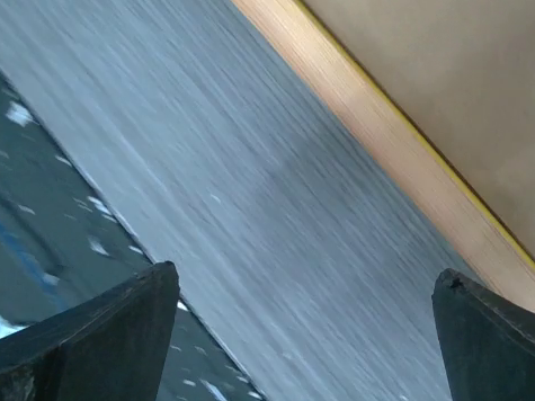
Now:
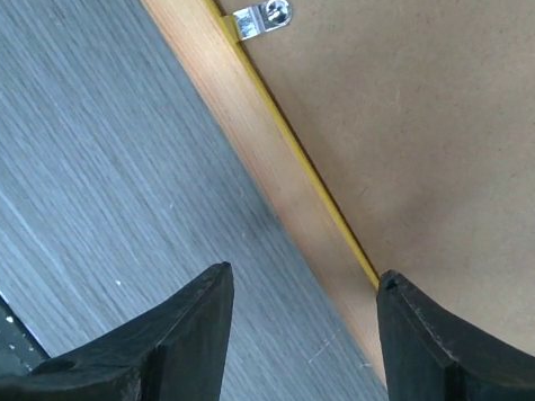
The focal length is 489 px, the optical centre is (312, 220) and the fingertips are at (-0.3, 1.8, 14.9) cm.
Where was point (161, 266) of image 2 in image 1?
[249, 174]
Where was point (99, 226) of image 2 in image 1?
[196, 149]
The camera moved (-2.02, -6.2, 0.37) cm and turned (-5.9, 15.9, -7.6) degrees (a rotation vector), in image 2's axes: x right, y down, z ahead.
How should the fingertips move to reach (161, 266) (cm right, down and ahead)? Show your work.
In image 1: (249, 174)
Lens distortion: small
Without the rotation = (249, 174) rotated by (5.9, -15.9, 7.6) degrees = (111, 98)
Disparity in y = 98 - 266 = -168 px
Pixels from centre = 98 - 220 = -122 px
Depth = (focal length * move down - pixels from centre * move ahead) / disparity = (489 * (-6.2) - (-122) * 0.37) / (-168) = (-3031.8 - (-45.14)) / (-168) = -2986.66 / (-168) = 17.8 cm
Right of the camera = (x - centre x) * depth / focal length = (161 - 312) * 17.8 / 489 = -5.5 cm
Down from the camera = (y - centre y) * depth / focal length = (266 - 220) * 17.8 / 489 = 1.7 cm
From the fingertips = (right, down, depth) - fingertips = (-5.5, 1.7, 17.8) - (-0.3, 1.8, 14.9) = (-5.2, -0.1, 2.9) cm
Between the fingers? no
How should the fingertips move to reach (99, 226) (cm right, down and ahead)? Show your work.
In image 1: (196, 149)
Lens distortion: small
Without the rotation = (196, 149) rotated by (5.9, -15.9, 7.6) degrees = (50, 58)
Disparity in y = 58 - 226 = -168 px
Pixels from centre = 58 - 220 = -162 px
Depth = (focal length * move down - pixels from centre * move ahead) / disparity = (489 * (-6.2) - (-162) * 0.37) / (-168) = (-3031.8 - (-59.94)) / (-168) = -2971.86 / (-168) = 17.7 cm
Right of the camera = (x - centre x) * depth / focal length = (99 - 312) * 17.7 / 489 = -7.7 cm
Down from the camera = (y - centre y) * depth / focal length = (226 - 220) * 17.7 / 489 = 0.2 cm
From the fingertips = (right, down, depth) - fingertips = (-7.7, 0.2, 17.7) - (-0.3, 1.8, 14.9) = (-7.4, -1.6, 2.8) cm
Between the fingers? no
